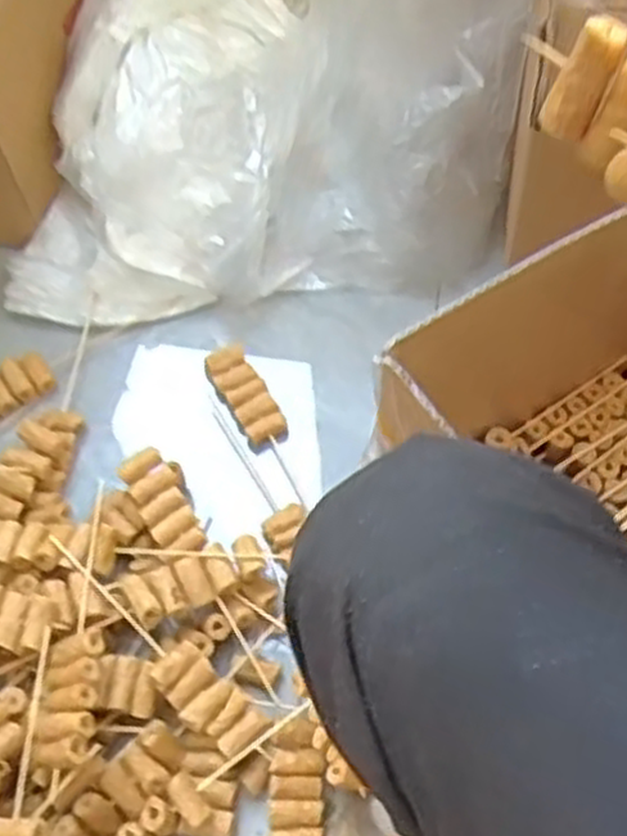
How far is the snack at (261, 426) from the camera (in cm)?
81.3
